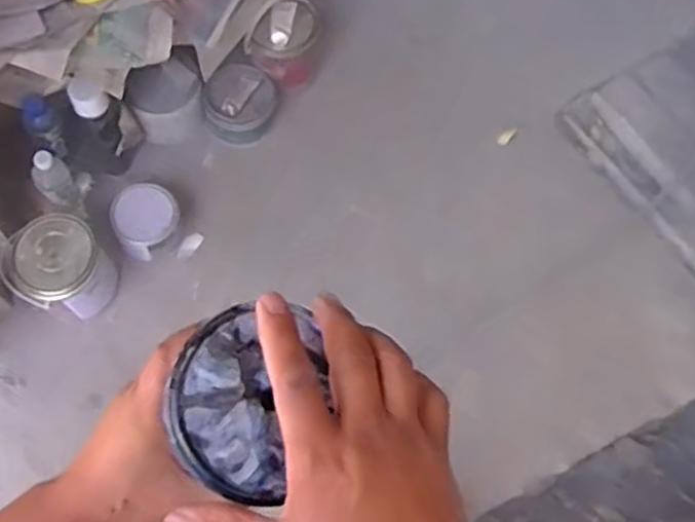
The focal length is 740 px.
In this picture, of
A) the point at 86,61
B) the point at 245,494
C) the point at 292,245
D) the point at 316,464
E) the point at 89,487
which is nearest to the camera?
the point at 316,464

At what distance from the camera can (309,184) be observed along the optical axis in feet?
5.172

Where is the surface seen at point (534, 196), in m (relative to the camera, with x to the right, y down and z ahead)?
(0.419, -0.144, 1.678)

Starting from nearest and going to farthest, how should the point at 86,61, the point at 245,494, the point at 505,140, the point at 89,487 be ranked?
the point at 245,494 → the point at 89,487 → the point at 86,61 → the point at 505,140

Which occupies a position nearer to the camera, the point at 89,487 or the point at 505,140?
the point at 89,487

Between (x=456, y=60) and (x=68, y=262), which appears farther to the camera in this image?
(x=456, y=60)

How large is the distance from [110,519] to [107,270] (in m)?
1.036

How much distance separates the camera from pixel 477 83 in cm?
172.4

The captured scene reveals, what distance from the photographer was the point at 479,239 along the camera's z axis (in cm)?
161.4

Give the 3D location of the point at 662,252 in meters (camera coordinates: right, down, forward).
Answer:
(0.687, -0.019, 1.642)

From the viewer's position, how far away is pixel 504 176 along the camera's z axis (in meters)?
1.680

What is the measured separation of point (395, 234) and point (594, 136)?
1.881 ft

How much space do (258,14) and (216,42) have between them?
170mm

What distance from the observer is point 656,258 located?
1638 mm

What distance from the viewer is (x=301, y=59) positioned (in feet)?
5.198

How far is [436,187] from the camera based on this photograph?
1.625 meters

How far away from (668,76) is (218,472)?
1679 mm

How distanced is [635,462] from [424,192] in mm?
724

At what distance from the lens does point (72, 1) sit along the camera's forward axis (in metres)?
1.279

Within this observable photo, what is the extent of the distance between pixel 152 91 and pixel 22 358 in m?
0.597

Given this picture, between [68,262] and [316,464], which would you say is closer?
[316,464]

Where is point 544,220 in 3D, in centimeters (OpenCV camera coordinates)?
(43.9, -9.1, 166.5)

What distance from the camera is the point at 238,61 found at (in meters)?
1.588
